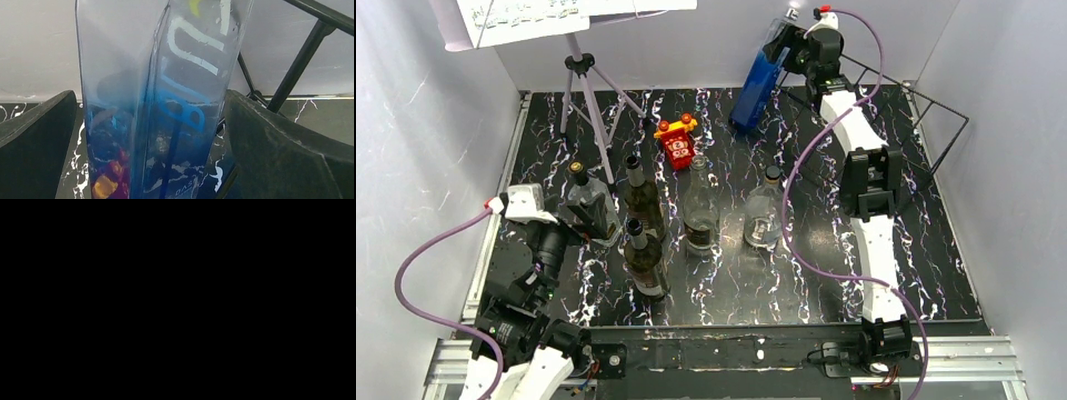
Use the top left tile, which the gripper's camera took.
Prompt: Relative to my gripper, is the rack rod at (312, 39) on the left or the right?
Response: Right

